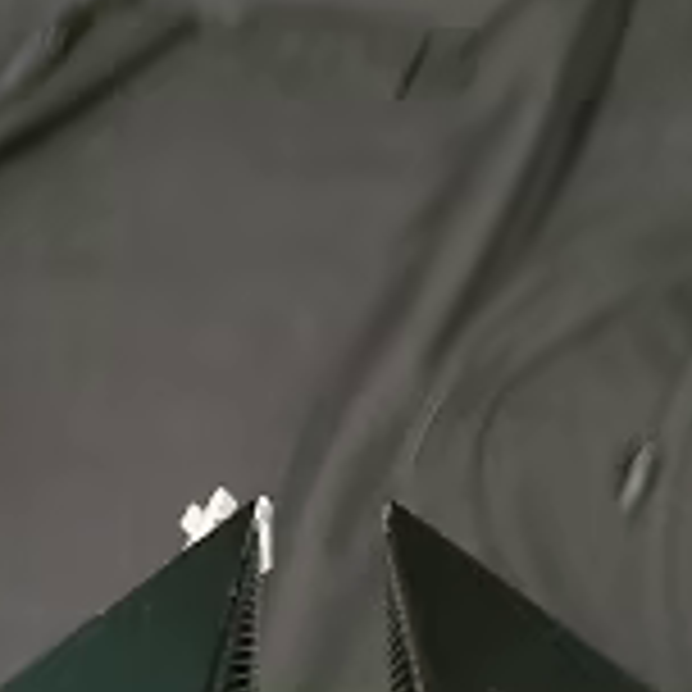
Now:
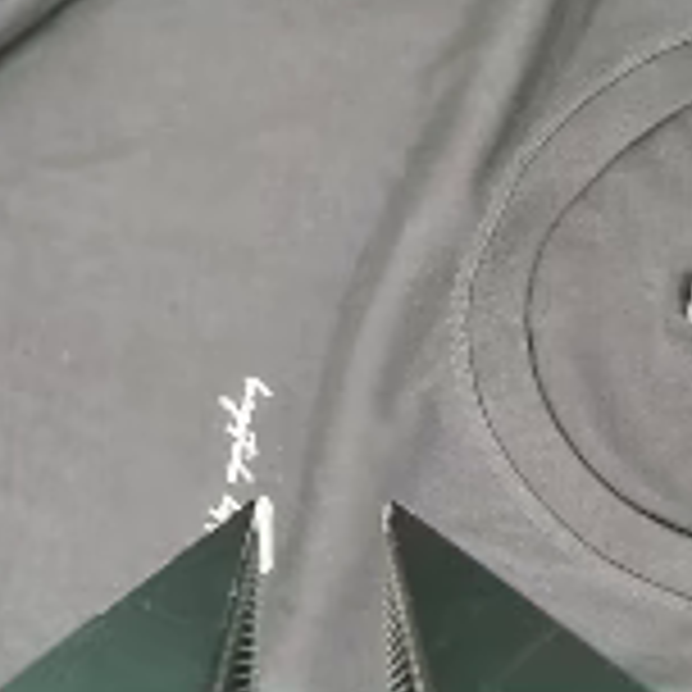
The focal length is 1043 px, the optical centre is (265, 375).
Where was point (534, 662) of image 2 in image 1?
on the gripper
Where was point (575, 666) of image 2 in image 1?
on the gripper
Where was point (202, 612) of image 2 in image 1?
on the gripper
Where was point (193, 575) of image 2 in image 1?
on the gripper
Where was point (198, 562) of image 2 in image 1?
on the gripper
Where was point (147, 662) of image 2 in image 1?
on the gripper
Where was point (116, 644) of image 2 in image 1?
on the gripper
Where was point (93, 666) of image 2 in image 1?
on the gripper
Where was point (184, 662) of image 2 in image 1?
on the gripper
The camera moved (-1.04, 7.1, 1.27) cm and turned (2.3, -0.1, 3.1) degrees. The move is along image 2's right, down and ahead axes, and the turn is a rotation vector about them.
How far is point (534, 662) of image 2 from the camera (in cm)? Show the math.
In image 1: it moves with the camera, so can't triangulate
Depth by eye ~ 10.8 cm
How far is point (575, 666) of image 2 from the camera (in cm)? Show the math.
In image 1: it moves with the camera, so can't triangulate
Depth by eye ~ 10.7 cm
